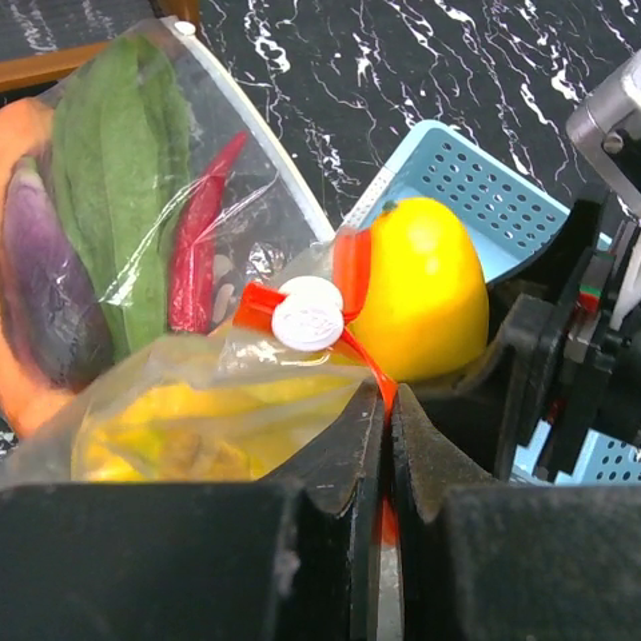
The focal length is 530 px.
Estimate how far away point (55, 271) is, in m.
0.326
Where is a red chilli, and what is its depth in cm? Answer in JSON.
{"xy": [191, 283], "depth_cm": 36.6}
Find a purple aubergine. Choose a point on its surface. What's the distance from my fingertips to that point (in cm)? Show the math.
Where the fingertips would meet: at (387, 390), depth: about 14.9 cm
Purple aubergine: at (66, 330), depth: about 32.2 cm
Ahead = object depth - fingertip depth = 32.2 - 14.9 = 17.3 cm
Right of the fingertips: about -20.1 cm
Down from the fingertips: about -1.5 cm
Distance = sqrt(ahead^2 + right^2 + down^2) = sqrt(17.3^2 + (-20.1)^2 + (-1.5)^2) = 26.6 cm
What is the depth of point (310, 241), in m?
0.357
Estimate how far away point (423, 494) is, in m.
0.070
